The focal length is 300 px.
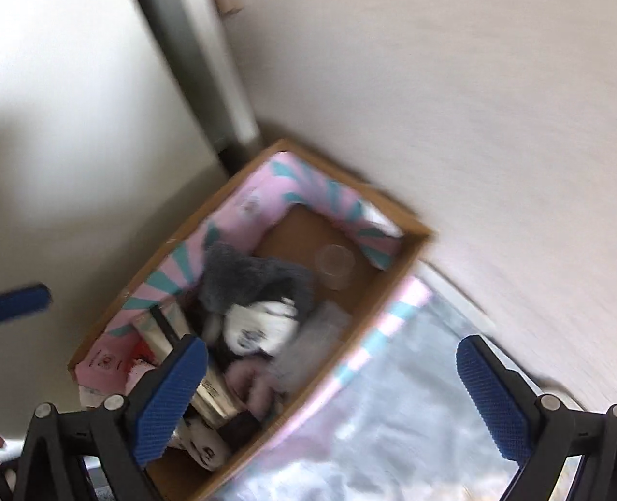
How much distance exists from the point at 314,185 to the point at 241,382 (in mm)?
190

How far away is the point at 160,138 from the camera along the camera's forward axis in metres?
0.216

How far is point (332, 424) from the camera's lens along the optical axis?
0.796ft

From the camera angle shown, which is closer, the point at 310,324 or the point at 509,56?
the point at 509,56

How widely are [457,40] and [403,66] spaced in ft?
0.123

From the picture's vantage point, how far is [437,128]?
0.454 ft

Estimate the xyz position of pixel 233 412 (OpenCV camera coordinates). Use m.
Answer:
(-0.061, 0.126, 0.201)

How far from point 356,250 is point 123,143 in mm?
231

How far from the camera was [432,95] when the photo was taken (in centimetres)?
12.5

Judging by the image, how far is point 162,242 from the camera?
28.1 centimetres

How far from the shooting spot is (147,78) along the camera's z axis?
0.172 metres

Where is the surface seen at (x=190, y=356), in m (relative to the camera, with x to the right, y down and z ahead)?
(-0.042, 0.037, 0.094)

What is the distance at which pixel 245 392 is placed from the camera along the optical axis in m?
0.232

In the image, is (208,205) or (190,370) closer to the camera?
(190,370)

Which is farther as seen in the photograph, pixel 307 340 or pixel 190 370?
pixel 307 340

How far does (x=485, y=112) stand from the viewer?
107mm

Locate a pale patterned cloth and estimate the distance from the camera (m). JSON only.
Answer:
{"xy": [378, 470], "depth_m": 0.220}

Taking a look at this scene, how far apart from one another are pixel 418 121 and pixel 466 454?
11.61 inches
